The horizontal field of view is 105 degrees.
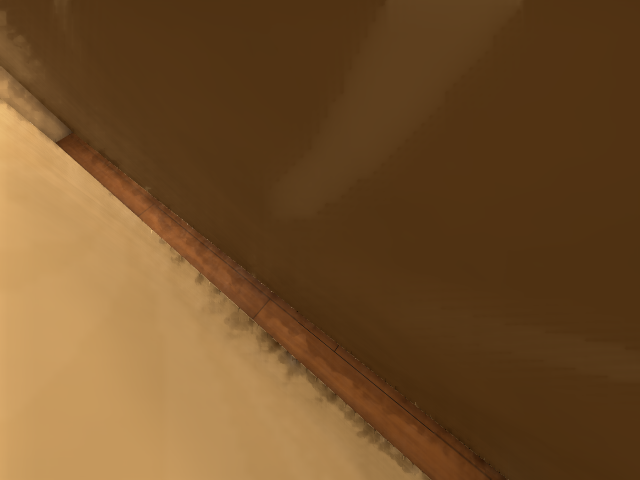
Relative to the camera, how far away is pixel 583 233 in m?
0.12

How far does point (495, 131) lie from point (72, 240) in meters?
0.34

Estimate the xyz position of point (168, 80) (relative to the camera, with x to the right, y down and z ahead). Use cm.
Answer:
(-16.7, -17.5, 27.2)

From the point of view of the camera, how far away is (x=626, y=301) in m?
0.13

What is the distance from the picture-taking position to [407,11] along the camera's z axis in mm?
96

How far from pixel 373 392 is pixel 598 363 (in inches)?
43.51

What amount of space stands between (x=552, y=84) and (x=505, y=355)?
0.26 m

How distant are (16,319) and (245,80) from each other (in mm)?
189

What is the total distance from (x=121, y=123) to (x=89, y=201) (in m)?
0.21

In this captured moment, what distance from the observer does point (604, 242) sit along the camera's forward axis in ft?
0.37

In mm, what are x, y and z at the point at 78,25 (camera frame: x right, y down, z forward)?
(-312, -277, 319)

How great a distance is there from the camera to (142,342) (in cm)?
16.2

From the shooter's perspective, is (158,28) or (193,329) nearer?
(158,28)

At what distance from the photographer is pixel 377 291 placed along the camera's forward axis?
1.125 ft

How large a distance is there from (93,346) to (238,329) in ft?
1.59

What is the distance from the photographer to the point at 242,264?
1.34 m

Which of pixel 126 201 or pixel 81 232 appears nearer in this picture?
pixel 81 232

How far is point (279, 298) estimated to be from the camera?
136.6 cm

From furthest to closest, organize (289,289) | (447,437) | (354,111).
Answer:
(447,437) → (289,289) → (354,111)

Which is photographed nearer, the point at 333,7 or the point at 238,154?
the point at 333,7

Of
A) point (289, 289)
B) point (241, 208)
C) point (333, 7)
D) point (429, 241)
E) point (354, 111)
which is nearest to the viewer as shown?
point (333, 7)

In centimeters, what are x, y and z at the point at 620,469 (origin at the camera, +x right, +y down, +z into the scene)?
(33.1, 25.3, 27.2)

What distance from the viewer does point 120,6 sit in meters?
0.22
